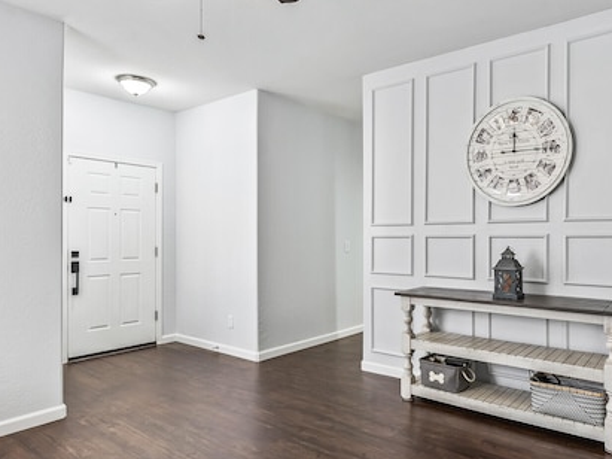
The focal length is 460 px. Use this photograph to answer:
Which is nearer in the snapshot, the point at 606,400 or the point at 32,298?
the point at 606,400

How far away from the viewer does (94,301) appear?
5.07m

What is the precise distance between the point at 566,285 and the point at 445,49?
2.02 metres

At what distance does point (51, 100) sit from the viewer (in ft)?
10.9

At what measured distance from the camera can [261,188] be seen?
15.6 feet

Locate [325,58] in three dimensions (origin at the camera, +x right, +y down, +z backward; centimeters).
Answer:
(18, -142, -387)

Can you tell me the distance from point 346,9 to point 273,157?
2087 millimetres

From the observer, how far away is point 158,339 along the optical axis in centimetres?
554

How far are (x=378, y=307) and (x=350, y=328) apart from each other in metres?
1.70

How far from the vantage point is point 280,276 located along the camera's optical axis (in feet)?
16.1

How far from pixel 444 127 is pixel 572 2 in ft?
4.02

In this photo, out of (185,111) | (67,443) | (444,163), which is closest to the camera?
(67,443)

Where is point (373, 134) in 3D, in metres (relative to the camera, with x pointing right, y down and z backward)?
(0.62, -0.86, -4.14)

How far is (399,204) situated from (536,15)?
5.72ft

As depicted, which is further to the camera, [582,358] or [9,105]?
[9,105]

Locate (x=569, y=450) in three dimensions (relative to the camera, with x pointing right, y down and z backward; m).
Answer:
(1.51, 1.27, -2.46)

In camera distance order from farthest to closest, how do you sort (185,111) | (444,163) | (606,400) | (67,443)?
(185,111) > (444,163) > (67,443) > (606,400)

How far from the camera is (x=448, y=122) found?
361cm

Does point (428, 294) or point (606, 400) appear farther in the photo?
point (428, 294)

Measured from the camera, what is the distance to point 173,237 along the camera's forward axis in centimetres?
571

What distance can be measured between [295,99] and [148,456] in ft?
12.0

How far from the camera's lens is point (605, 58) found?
110 inches

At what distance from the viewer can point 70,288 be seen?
16.1 ft
